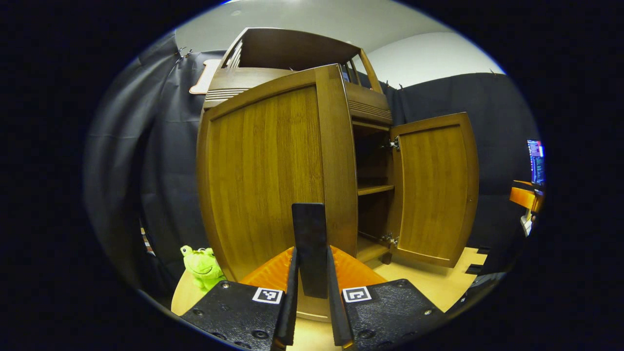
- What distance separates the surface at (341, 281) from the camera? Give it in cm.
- It's about 7.1 centimetres away.
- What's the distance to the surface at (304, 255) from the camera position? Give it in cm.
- It's roughly 10.9 centimetres from the lens.
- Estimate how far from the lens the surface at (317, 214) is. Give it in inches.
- It's about 4.4 inches away.
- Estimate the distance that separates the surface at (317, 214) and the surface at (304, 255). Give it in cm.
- roughly 4.0 centimetres
